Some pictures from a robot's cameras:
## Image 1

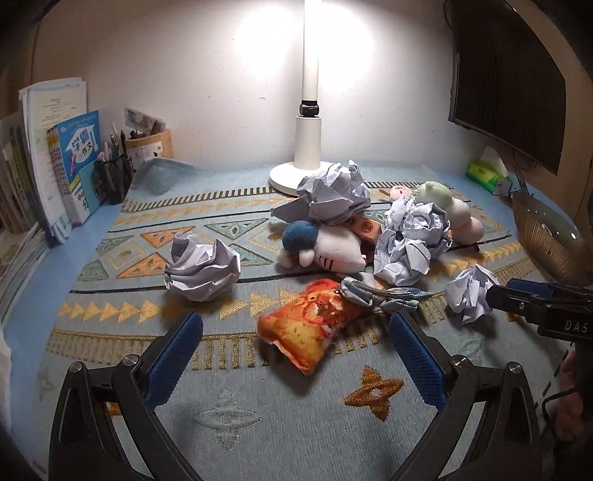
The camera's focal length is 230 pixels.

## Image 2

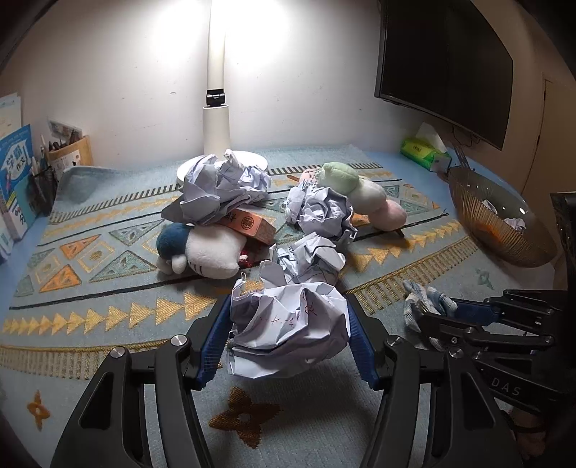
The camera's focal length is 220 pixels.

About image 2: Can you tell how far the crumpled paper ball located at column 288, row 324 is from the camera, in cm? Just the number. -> 9.4
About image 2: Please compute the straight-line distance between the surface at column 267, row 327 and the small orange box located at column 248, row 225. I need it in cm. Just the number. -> 11.4
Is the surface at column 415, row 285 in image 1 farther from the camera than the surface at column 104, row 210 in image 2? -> no
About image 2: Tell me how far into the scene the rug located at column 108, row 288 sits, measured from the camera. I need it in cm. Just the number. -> 16.2
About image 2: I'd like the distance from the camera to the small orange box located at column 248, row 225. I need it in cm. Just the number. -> 19.2
